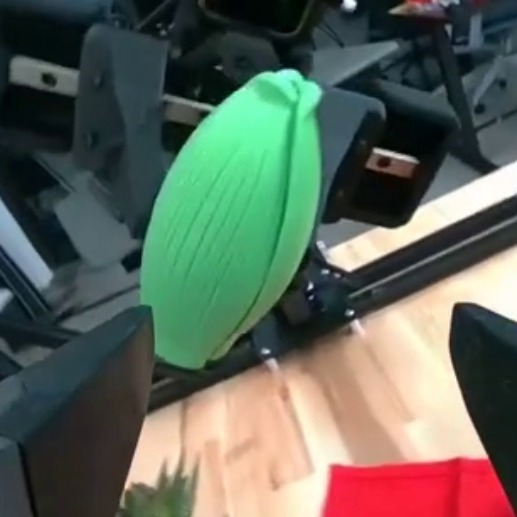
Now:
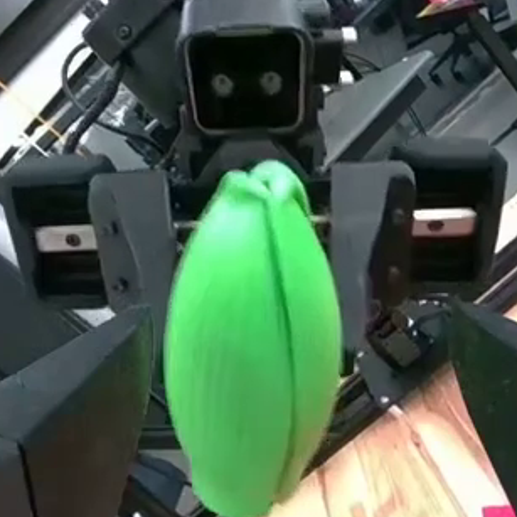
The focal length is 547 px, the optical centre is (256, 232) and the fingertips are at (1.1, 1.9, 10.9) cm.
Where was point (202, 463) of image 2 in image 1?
[165, 305]
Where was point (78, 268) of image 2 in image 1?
[44, 109]
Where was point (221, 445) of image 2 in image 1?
[193, 292]
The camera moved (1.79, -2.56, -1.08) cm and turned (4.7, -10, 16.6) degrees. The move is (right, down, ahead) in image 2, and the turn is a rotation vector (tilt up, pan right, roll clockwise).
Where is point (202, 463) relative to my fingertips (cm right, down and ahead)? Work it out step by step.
In image 1: (165, 305)
Lens distortion: small
Corrected for the turn = (165, 305) rotated by (-4.7, 10, -16.6) degrees = (291, 359)
Parallax in y = 359 - 463 = -104 px
Pixels from centre = 359 - 232 = 127 px
Depth = (focal length * move down - pixels from centre * move ahead) / parallax = (547 * (-2.56) - 127 * (-1.08)) / (-104) = (-1400.32 - (-137.16)) / (-104) = -1263.16 / (-104) = 12.1 cm
Right of the camera = (x - centre x) * depth / focal length = (202 - 256) * 12.1 / 547 = -1.2 cm
Down from the camera = (y - centre y) * depth / focal length = (463 - 232) * 12.1 / 547 = 5.1 cm
From the fingertips = (right, down, depth) - fingertips = (-1.2, 5.1, 12.1) - (1.1, 1.9, 10.9) = (-2.3, 3.2, 1.2) cm
Between the fingers? no
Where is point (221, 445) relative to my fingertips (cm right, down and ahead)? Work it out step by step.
In image 1: (193, 292)
Lens distortion: small
Corrected for the turn = (193, 292) rotated by (-4.7, 10, -16.6) degrees = (314, 339)
Parallax in y = 339 - 445 = -106 px
Pixels from centre = 339 - 232 = 107 px
Depth = (focal length * move down - pixels from centre * move ahead) / parallax = (547 * (-2.56) - 107 * (-1.08)) / (-106) = (-1400.32 - (-115.56)) / (-106) = -1284.76 / (-106) = 12.1 cm
Right of the camera = (x - centre x) * depth / focal length = (221 - 256) * 12.1 / 547 = -0.8 cm
Down from the camera = (y - centre y) * depth / focal length = (445 - 232) * 12.1 / 547 = 4.7 cm
From the fingertips = (right, down, depth) - fingertips = (-0.8, 4.7, 12.1) - (1.1, 1.9, 10.9) = (-1.9, 2.8, 1.2) cm
Between the fingers? no
